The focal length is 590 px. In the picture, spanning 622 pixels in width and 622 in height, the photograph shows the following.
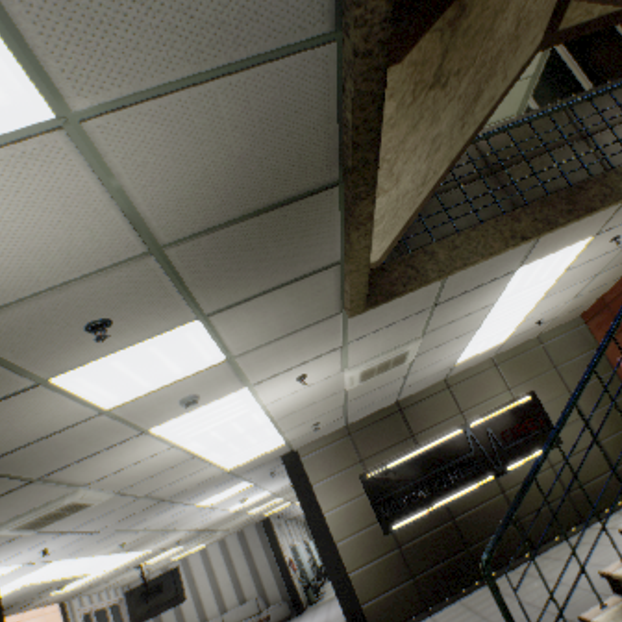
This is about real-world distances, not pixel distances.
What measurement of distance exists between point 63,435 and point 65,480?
4.65ft

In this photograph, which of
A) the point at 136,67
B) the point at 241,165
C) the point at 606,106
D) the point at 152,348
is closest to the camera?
the point at 136,67

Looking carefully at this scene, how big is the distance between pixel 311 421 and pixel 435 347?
7.20ft

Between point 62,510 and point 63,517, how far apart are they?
0.44 metres

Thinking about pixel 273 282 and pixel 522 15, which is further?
pixel 522 15

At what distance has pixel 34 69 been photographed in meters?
1.85

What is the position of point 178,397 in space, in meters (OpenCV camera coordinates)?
(-1.08, 0.71, 5.21)

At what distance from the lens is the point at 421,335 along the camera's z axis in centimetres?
692

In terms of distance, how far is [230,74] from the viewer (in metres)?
2.13

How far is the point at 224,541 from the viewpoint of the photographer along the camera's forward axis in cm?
2147

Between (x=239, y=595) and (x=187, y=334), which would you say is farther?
(x=239, y=595)

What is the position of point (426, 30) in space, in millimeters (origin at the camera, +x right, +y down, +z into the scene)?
(569, -1367, 2768)

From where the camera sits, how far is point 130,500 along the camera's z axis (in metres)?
8.35

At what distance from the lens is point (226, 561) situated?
69.7ft

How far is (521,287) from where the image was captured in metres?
6.86

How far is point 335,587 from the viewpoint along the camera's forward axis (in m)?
9.72

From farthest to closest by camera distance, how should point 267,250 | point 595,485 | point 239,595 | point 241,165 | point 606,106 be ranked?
point 239,595
point 595,485
point 606,106
point 267,250
point 241,165

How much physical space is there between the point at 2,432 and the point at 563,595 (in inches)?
241

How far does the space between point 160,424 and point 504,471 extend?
262 inches

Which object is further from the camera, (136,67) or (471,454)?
(471,454)

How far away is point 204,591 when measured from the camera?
21.0m

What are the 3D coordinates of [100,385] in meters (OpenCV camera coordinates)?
(-1.40, 0.50, 4.29)

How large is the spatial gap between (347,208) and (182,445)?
4.35m
